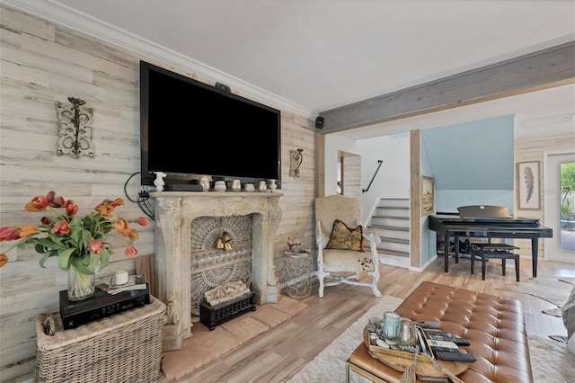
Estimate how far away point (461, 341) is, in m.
1.40
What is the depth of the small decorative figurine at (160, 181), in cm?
200.4
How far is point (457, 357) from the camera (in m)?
1.26
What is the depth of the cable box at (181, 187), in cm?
209.8
